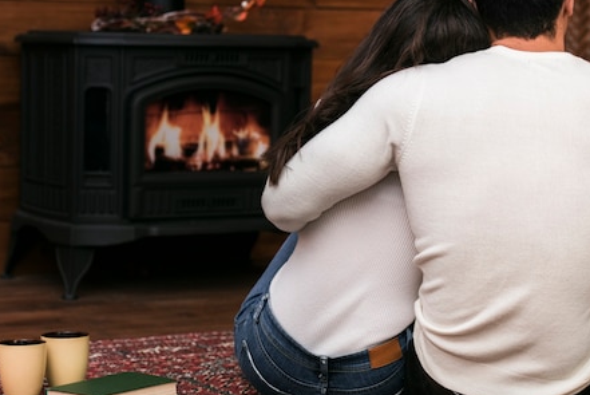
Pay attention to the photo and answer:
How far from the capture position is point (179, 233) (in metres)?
3.71

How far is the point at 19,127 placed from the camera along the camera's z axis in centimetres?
401

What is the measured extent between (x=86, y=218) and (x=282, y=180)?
1.66 m

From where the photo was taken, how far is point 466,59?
79.0 inches

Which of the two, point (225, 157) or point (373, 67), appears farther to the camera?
point (225, 157)

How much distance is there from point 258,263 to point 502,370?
2368 millimetres

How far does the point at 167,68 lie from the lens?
3672 mm

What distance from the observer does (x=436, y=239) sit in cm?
201

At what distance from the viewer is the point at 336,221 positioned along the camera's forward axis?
2.16m

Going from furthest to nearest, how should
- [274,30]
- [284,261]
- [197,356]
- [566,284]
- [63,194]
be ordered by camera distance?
[274,30]
[63,194]
[197,356]
[284,261]
[566,284]

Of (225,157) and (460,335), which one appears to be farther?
(225,157)

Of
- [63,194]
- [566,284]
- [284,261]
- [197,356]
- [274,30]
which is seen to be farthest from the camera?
[274,30]

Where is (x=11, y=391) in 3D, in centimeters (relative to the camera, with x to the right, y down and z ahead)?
(-50, 34, 240)

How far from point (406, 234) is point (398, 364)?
8.9 inches

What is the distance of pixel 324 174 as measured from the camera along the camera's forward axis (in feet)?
6.70

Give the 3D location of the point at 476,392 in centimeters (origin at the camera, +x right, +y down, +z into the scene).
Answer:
(28, 30, 207)

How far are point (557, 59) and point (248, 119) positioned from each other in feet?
6.41

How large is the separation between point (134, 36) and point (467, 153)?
181 centimetres

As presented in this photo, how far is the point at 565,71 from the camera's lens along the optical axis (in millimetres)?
1974

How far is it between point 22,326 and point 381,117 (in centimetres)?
157

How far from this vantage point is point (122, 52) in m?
3.62

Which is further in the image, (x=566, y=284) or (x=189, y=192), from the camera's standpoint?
(x=189, y=192)

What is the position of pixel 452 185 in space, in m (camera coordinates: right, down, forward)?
(0.23, -0.02, 1.98)
